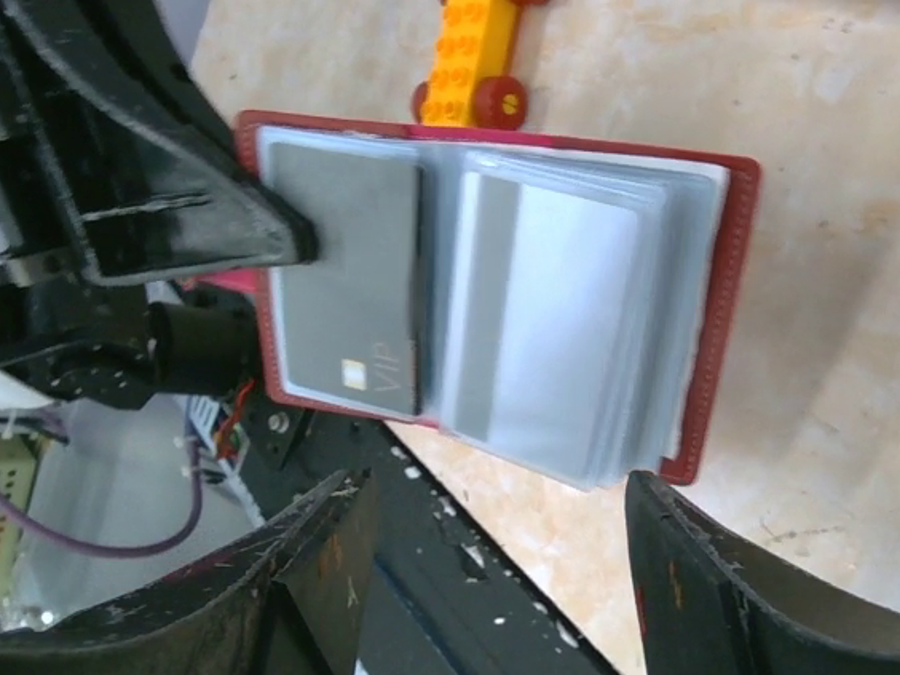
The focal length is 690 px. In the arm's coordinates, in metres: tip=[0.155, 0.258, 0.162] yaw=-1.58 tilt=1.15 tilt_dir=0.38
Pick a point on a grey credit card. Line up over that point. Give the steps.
Grey credit card: pixel (351, 315)
Going straight down, the gripper lands at: (753, 484)
Error right in the image ≈ -0.087 m
Error up in the image ≈ 0.056 m
Image right, in the arm's axes = (cos(yaw), sin(yaw)) = (cos(-1.58), sin(-1.58)) = (-0.009, -1.000)
Image up, in the arm's axes = (-sin(yaw), cos(yaw)) = (1.000, -0.009)
Move = error right × image right + error up × image up = -0.087 × (-0.009, -1.000) + 0.056 × (1.000, -0.009) = (0.057, 0.086) m
Target = tip + move = (0.155, 0.258) + (0.057, 0.086) = (0.212, 0.344) m
Length of the move = √(0.057² + 0.086²) = 0.103 m
Lined up already (within 0.02 m)? 0.103 ≥ 0.02, so no
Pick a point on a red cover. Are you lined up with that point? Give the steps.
Red cover: pixel (741, 198)
Going straight down, the gripper lands at: (753, 484)
Error right in the image ≈ 0.034 m
Error up in the image ≈ 0.075 m
Image right, in the arm's axes = (cos(yaw), sin(yaw)) = (cos(-1.58), sin(-1.58)) = (-0.009, -1.000)
Image up, in the arm's axes = (-sin(yaw), cos(yaw)) = (1.000, -0.009)
Move = error right × image right + error up × image up = 0.034 × (-0.009, -1.000) + 0.075 × (1.000, -0.009) = (0.075, -0.035) m
Target = tip + move = (0.155, 0.258) + (0.075, -0.035) = (0.230, 0.223) m
Length of the move = √(0.075² + (-0.035)²) = 0.083 m
Lined up (within 0.02 m)? 0.083 ≥ 0.02, so no
